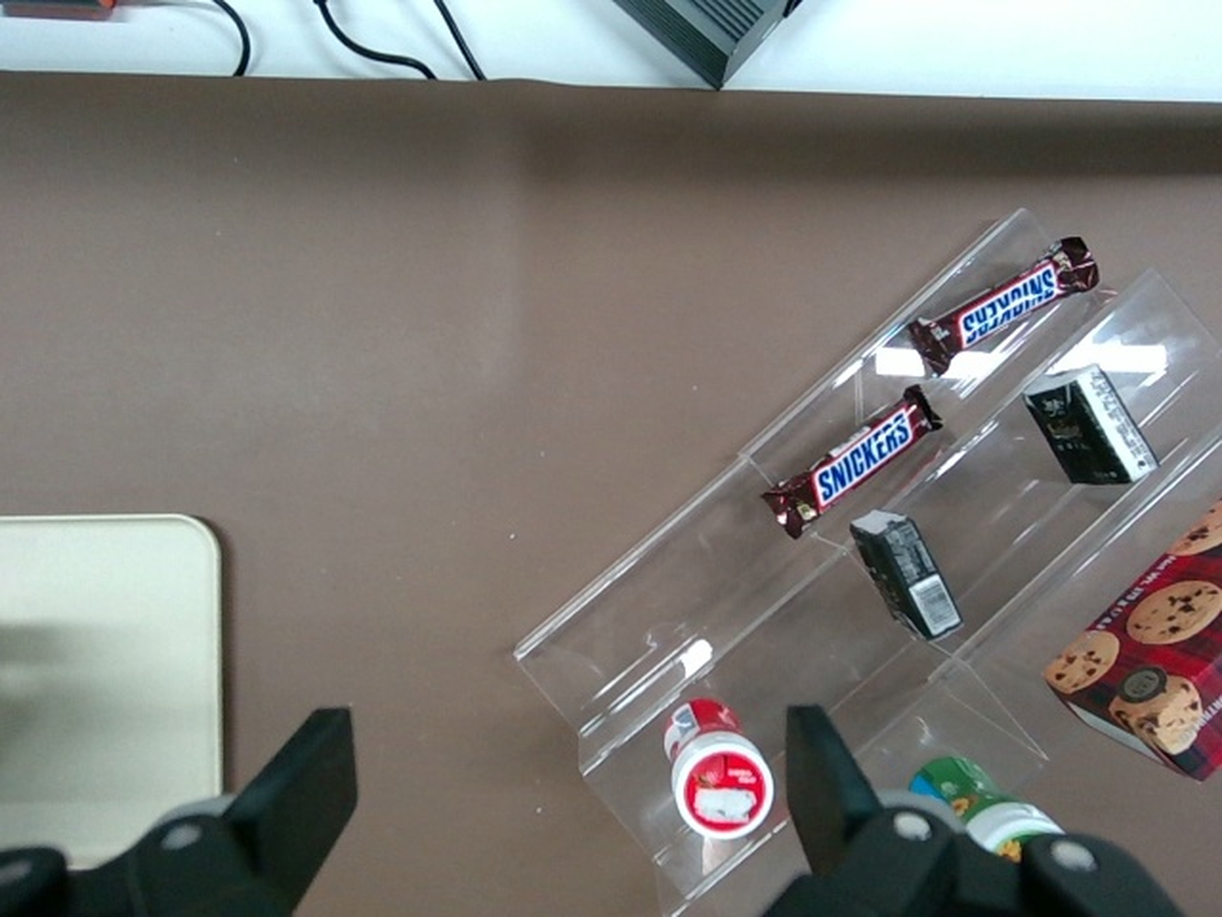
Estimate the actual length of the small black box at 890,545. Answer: It's 3.2 in long.
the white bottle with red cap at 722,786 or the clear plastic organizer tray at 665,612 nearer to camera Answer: The white bottle with red cap is in front.
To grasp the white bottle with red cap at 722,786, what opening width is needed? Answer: Probably around 1.9 in.
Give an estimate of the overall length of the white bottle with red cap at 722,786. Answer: Probably 3.0 in.
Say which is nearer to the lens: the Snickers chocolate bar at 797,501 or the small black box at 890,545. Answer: The small black box is closer.
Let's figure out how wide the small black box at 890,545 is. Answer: That'd be about 1.5 in.
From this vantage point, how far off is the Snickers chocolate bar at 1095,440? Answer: The camera is 18.0 in from the Snickers chocolate bar at 1095,440.
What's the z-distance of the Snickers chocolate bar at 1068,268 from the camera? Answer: 21.9 in from the camera.
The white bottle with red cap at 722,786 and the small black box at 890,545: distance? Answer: I get 6.6 in.
